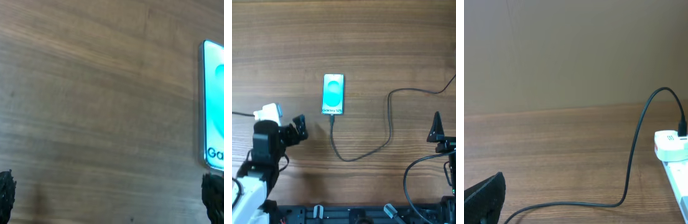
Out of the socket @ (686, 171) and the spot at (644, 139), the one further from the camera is the spot at (644, 139).
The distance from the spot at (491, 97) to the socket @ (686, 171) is 22.9 inches.
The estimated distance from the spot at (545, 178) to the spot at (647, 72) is 16.4 inches.
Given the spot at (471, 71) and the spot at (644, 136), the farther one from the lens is the spot at (471, 71).
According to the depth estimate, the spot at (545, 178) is 14.6 inches from the camera.
